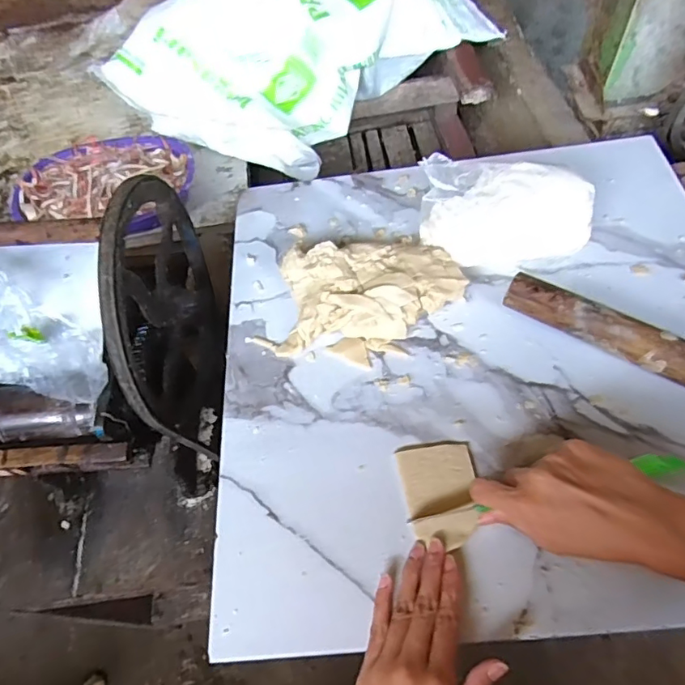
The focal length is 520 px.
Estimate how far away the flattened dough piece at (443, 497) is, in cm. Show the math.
Opposite edges: (429, 443), (453, 551)
Physical span ≈ 8.8 cm
Span in the image = √((453 - 429)² + (551 - 443)²) = 111 px
Distance from the camera = focal length × physical span / span in the image = 520 × 8.8 / 111 = 41.2 cm
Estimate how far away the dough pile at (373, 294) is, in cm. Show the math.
Opposite edges: (251, 338), (468, 282)
Physical span ≈ 21.8 cm
Span in the image = √((468 - 251)² + (338 - 282)²) = 224 px
Distance from the camera = focal length × physical span / span in the image = 520 × 21.8 / 224 = 50.6 cm
